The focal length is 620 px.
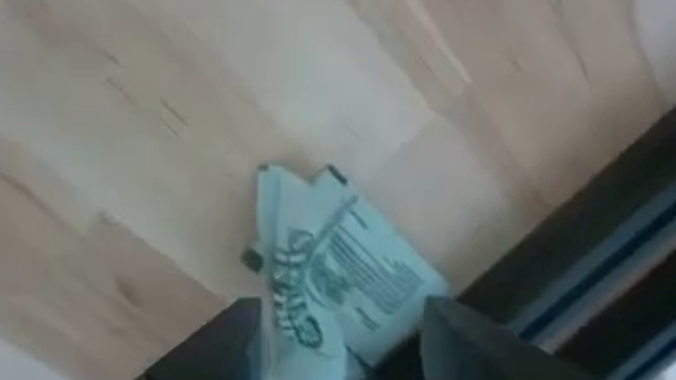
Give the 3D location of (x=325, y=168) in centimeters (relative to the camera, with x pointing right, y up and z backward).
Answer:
(-0.4, 0.5, -16.1)

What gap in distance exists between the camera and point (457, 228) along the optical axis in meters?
0.186

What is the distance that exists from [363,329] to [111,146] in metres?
0.092

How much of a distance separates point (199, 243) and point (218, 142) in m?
0.028

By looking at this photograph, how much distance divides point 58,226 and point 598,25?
0.148 meters

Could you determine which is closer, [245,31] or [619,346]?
[245,31]

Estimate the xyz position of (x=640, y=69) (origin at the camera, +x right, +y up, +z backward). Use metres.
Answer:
(0.085, 0.034, -0.184)

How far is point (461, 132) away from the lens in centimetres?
17.1

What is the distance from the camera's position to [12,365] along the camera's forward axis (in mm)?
153

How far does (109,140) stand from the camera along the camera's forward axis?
0.452ft

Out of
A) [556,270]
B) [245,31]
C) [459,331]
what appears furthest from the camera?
[556,270]

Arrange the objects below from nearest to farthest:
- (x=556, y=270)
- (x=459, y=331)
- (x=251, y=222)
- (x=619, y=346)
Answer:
(x=459, y=331) < (x=251, y=222) < (x=556, y=270) < (x=619, y=346)

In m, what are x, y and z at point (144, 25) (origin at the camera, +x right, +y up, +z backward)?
(-0.041, 0.035, -0.130)

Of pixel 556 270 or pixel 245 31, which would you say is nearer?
pixel 245 31

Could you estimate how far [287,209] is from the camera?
6.29 inches

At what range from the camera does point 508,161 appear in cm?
18.2

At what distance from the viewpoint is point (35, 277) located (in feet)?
0.476

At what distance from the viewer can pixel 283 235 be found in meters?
0.162

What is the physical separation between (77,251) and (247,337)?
7.8cm

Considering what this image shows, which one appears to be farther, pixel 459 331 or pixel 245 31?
pixel 245 31

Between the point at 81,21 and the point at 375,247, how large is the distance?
0.313 ft

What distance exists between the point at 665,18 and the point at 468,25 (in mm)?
62

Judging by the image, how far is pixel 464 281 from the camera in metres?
0.196
